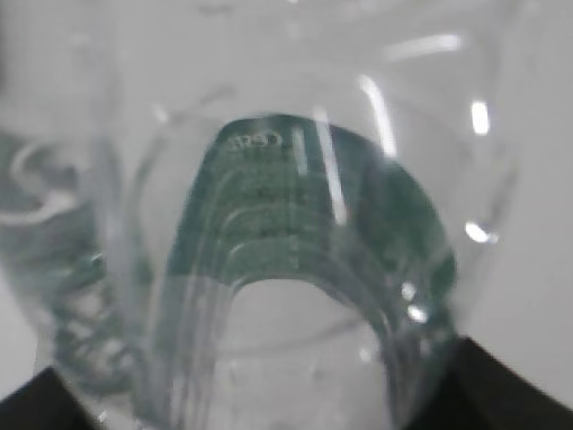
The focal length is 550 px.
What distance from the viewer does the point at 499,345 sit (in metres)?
0.269

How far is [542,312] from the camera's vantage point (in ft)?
0.863

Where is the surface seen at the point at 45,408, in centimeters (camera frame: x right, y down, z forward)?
(-3.3, 2.6, 7.6)

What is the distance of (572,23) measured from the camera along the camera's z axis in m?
0.277

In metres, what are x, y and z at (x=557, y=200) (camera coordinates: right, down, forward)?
(0.128, -0.007, 0.266)

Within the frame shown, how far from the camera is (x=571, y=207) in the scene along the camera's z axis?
264 mm

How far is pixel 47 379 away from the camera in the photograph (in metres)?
0.082

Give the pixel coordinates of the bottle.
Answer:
(271, 285)

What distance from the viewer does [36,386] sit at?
0.269 ft

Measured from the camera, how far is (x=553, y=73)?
275 millimetres

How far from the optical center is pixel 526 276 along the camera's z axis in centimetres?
26.7
